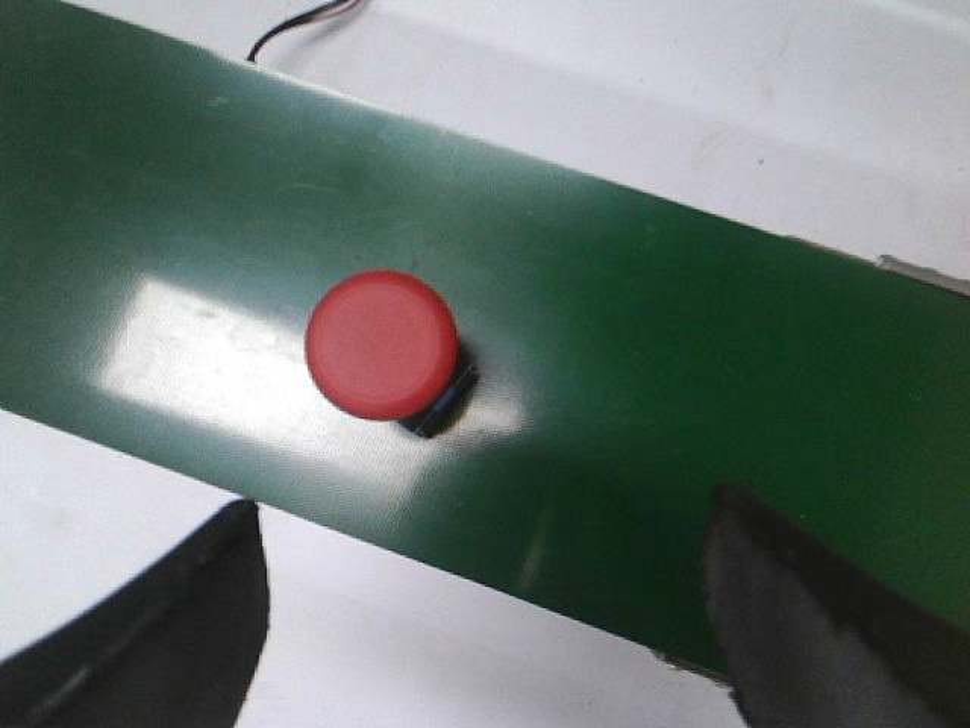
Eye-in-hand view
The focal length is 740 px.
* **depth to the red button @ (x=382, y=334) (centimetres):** 15.9
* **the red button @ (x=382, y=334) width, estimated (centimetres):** 3.3
